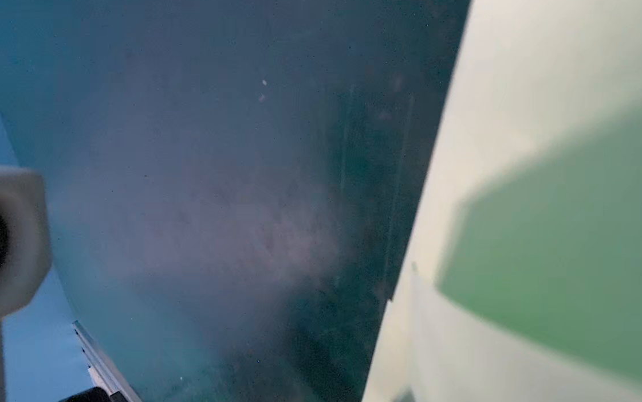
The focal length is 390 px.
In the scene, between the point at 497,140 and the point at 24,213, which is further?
the point at 24,213

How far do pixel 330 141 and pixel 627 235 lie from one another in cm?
5.9

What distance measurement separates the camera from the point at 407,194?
7.1cm

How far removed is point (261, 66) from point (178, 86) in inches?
1.89

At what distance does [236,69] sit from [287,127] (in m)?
0.022

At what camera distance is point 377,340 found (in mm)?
89

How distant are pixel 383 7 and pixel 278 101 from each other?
3.7 centimetres

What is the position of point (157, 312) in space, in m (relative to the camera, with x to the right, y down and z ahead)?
(-0.092, 0.061, 0.239)

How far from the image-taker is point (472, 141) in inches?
2.26

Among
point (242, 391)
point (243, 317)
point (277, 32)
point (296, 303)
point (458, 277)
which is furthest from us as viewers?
point (242, 391)

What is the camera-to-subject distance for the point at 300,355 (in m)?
0.122

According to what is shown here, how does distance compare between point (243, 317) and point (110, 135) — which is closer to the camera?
point (243, 317)

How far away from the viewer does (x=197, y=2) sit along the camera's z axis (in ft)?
0.371

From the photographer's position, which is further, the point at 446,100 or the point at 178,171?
the point at 178,171

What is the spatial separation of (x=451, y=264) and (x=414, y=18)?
3.9 centimetres

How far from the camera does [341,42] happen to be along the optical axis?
3.03 inches

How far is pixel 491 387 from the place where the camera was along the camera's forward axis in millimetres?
64

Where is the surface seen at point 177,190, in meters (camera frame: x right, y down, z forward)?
(-0.053, -0.003, 0.161)

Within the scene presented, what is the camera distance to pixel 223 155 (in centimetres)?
12.5

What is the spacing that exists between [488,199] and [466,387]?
36 mm

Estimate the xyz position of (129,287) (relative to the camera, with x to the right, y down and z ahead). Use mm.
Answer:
(-122, 54, 274)

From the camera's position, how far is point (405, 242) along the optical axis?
0.074m

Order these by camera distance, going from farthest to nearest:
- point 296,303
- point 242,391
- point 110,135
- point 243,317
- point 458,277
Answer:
point 110,135, point 242,391, point 243,317, point 296,303, point 458,277
